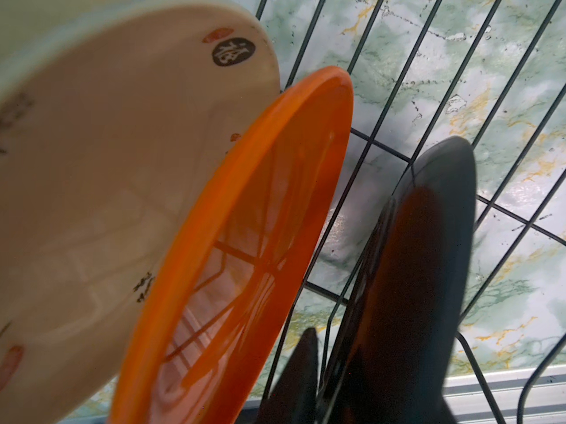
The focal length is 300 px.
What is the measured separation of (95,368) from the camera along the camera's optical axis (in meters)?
0.148

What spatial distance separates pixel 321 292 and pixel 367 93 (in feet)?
0.451

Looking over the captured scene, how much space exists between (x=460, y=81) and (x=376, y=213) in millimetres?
93

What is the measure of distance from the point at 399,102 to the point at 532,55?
3.12 inches

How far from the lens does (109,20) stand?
65 mm

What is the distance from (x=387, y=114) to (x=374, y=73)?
0.024 metres

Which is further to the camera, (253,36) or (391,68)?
(391,68)

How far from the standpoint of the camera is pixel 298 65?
171 mm

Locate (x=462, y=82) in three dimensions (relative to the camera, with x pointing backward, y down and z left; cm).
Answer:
(-15.0, -7.1, -10.5)

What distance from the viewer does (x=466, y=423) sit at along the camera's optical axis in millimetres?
245

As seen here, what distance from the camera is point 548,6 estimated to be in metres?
0.123

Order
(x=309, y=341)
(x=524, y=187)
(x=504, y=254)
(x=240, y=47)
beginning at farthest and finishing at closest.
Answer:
(x=504, y=254) > (x=524, y=187) > (x=240, y=47) > (x=309, y=341)

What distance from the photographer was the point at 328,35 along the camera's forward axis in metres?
0.161

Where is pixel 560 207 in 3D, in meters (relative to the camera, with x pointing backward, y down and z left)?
(-0.161, -0.001, -0.182)

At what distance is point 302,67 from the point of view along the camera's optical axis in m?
0.171

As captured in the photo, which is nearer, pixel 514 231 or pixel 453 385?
pixel 514 231

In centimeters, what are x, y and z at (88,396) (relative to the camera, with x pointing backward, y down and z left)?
(-14.4, 6.4, 7.0)

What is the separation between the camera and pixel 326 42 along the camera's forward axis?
0.162 meters

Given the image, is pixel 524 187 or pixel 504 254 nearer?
pixel 524 187

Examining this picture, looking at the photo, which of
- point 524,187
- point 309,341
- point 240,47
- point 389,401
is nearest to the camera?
point 389,401

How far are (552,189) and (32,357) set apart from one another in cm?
25.8

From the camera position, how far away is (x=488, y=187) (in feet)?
0.551

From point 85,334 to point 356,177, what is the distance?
14.5 centimetres
